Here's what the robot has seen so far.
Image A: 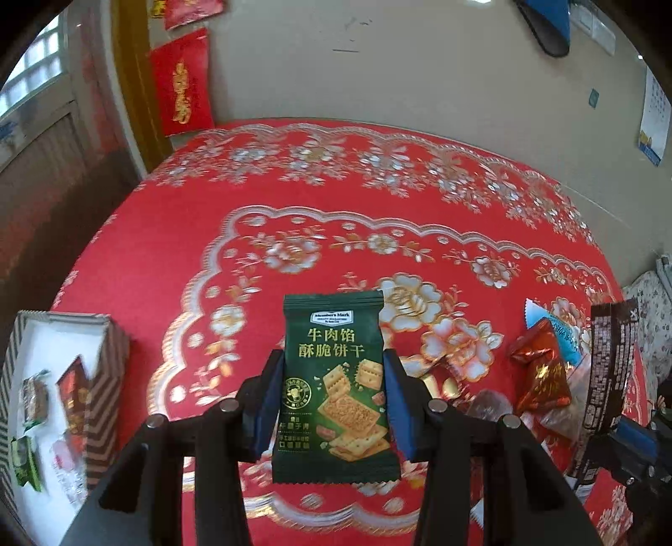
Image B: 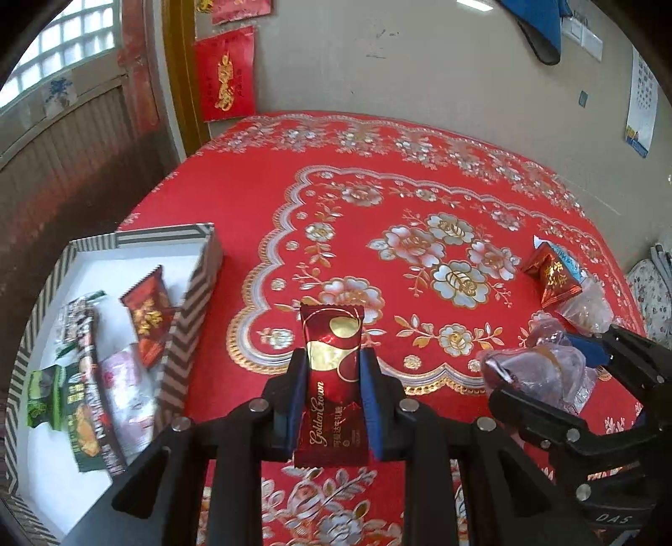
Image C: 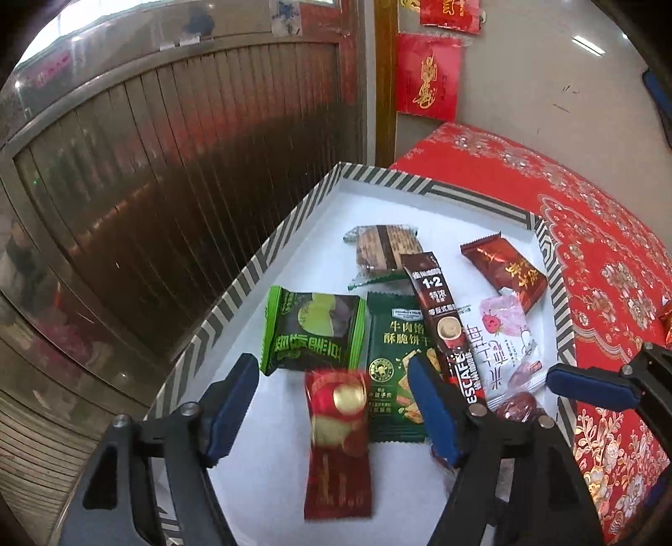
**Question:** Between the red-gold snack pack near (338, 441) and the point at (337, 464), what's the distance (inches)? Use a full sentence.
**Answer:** The vector from the red-gold snack pack near (338, 441) to the point at (337, 464) has a length of 0.5 in.

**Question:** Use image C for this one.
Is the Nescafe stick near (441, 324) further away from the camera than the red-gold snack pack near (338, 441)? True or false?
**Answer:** true

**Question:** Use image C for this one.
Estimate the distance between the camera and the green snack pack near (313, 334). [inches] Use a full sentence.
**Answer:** The range from the camera to the green snack pack near (313, 334) is 5.3 in.

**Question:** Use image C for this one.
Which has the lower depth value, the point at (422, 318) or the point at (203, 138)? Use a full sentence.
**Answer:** Between the point at (422, 318) and the point at (203, 138), the one closer to the camera is the point at (422, 318).

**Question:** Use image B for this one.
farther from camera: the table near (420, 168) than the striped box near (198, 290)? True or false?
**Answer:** true

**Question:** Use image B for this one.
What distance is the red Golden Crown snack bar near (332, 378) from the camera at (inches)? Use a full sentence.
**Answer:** Along the camera's viewing axis, the red Golden Crown snack bar near (332, 378) is 4.3 in out.

